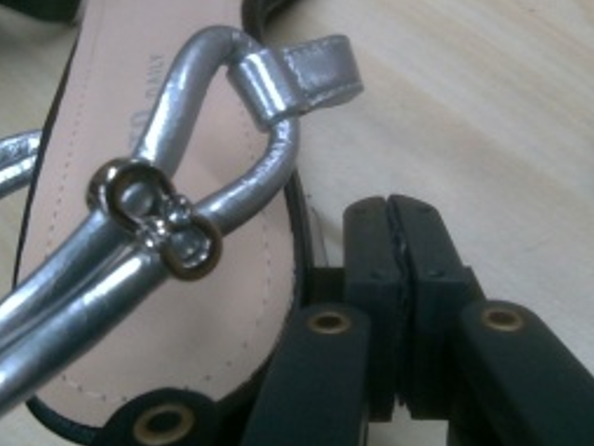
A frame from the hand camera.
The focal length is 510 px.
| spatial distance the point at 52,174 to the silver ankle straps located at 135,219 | 5.1 cm |
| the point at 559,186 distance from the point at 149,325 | 10.9 cm |
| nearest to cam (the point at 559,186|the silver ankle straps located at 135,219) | The silver ankle straps located at 135,219 |
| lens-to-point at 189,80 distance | 7.6 cm |
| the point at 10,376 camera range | 6.6 cm |
